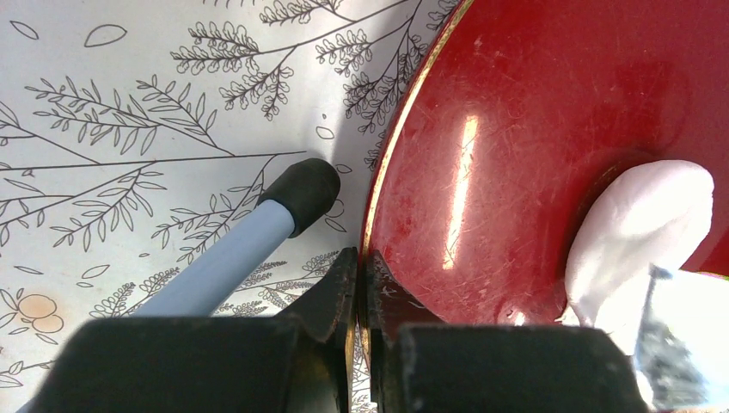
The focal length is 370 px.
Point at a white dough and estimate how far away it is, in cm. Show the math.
Location: (646, 224)
Edges: (586, 216), (668, 268)
Size in the image = √((668 - 586)² + (268 - 216)²) = 97 px
Actual size ≈ 4.8 cm
Distance from the camera = focal length × actual size / size in the image = 370 × 4.8 / 97 = 18.3 cm
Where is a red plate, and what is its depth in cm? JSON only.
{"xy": [570, 89], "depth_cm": 14.7}
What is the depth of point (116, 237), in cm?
12.4
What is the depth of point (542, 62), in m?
0.138
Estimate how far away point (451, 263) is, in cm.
16.0
